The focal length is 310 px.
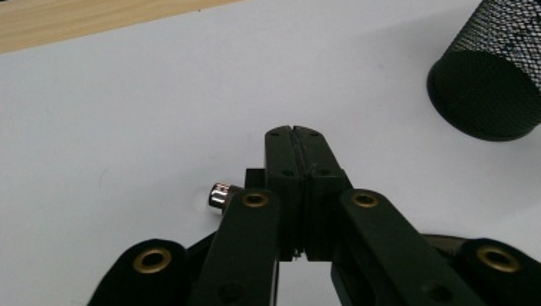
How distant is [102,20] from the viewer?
0.287 metres

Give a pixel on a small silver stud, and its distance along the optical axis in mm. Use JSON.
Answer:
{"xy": [221, 195], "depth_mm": 183}

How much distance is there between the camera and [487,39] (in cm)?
17.8

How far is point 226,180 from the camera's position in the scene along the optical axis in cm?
20.2

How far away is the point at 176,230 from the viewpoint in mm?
186

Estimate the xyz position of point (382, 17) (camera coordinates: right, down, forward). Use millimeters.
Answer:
(101, -121, 277)

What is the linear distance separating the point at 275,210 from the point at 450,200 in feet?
0.580

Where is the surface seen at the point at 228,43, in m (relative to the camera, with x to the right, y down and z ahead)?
(-0.035, -0.090, 0.256)

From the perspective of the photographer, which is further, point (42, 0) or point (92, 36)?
point (42, 0)

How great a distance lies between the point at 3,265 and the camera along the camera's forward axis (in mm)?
174

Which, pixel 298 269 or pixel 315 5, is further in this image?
pixel 315 5

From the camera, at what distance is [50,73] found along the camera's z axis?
0.771ft

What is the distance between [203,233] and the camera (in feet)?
0.611

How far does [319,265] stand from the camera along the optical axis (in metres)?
0.181

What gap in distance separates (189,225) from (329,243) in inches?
5.00

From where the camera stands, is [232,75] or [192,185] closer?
[192,185]

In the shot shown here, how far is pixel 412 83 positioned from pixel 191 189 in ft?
0.612

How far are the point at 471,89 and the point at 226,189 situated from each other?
17.0 centimetres
